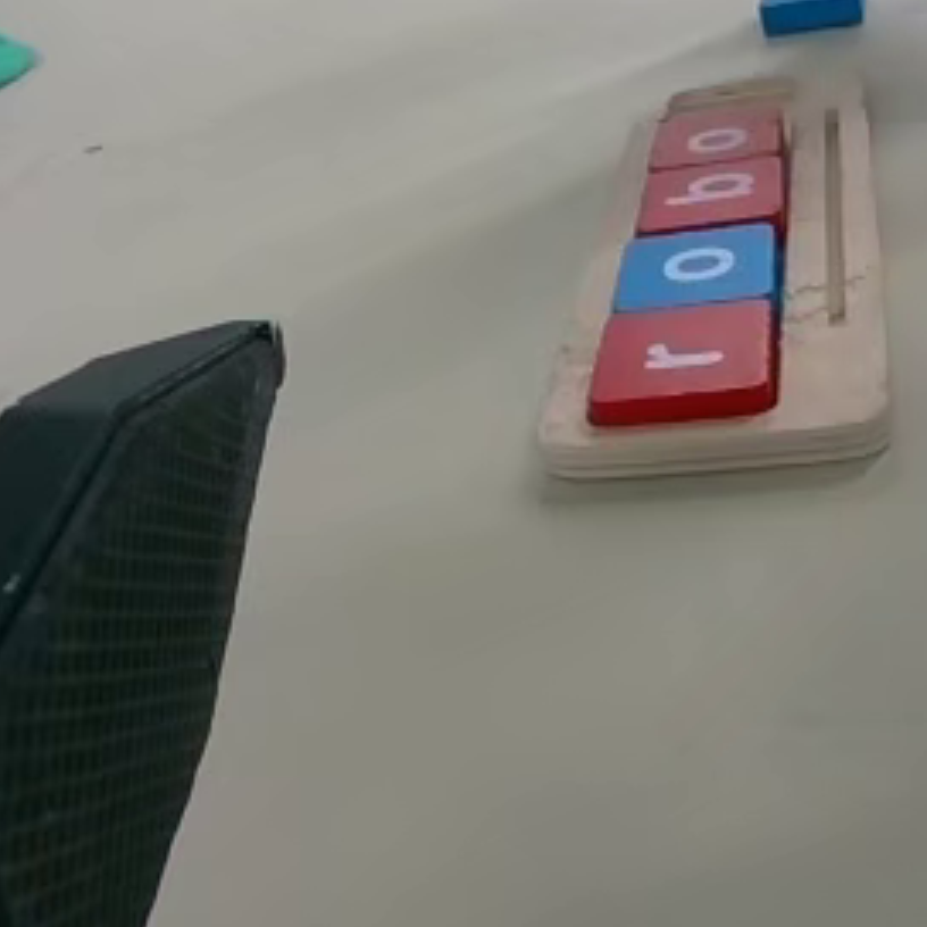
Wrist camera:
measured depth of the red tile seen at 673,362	9 in
